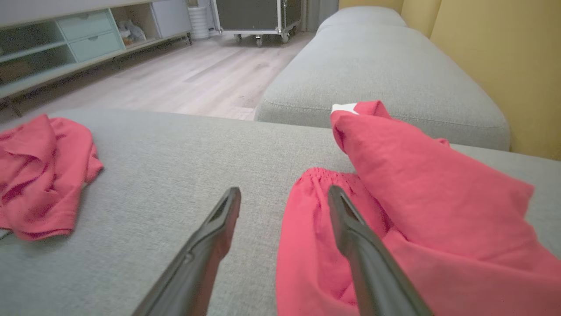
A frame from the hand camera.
How far back from point [147, 177] is point [116, 39] along the optical axis?
A. 283.0cm
B. 80.8cm
C. 151.2cm
Answer: C
What distance is point [404, 154] from the camera at?
A. 27.8cm
B. 15.2cm
Answer: B
whats closer to the camera point [267, 77] or point [414, 121]
A. point [414, 121]
B. point [267, 77]
Answer: A
Point [339, 22] or point [491, 53]: which one is farther away from the camera?
A. point [491, 53]
B. point [339, 22]
Answer: B
How far does point [147, 177] sit from point [404, 154]?
A. 48.6cm
B. 24.9cm
C. 12.8cm
D. 94.9cm
Answer: B
